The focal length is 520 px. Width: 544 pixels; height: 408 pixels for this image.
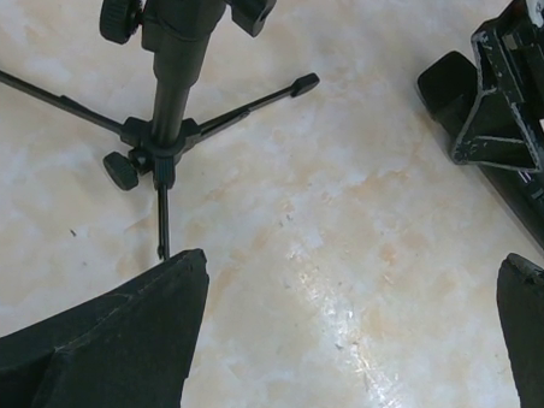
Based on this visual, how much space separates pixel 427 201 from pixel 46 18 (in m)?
0.278

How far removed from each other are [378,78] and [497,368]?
23.2 cm

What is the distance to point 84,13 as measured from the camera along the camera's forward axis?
0.346 metres

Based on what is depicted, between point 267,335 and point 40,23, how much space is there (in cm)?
23.5

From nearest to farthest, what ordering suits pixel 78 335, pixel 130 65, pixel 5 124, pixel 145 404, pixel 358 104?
pixel 78 335 → pixel 145 404 → pixel 5 124 → pixel 130 65 → pixel 358 104

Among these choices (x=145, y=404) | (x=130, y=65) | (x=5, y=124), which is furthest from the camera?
(x=130, y=65)

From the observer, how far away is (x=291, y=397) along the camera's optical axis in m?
0.312

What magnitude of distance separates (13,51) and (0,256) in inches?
4.83

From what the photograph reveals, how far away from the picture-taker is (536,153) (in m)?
0.321

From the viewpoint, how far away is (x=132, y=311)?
0.107 metres

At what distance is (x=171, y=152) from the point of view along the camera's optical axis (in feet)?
0.946

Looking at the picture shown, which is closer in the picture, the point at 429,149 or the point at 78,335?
the point at 78,335

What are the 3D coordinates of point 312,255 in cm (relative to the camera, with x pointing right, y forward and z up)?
(2.7, 34.0, -3.4)

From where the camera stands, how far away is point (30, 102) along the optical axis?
1.057ft

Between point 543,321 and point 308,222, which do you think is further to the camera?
point 308,222

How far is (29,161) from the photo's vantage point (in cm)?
31.3

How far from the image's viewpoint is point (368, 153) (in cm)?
37.2

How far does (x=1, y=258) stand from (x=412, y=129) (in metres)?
0.278

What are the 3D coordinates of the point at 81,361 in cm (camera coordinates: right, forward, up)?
(-3.0, 8.8, -2.5)

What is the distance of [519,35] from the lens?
0.281 metres

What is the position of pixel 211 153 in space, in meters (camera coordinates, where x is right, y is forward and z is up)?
(-0.037, 0.341, 0.032)

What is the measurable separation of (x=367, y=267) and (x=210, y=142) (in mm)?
133

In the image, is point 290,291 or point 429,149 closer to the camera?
point 290,291
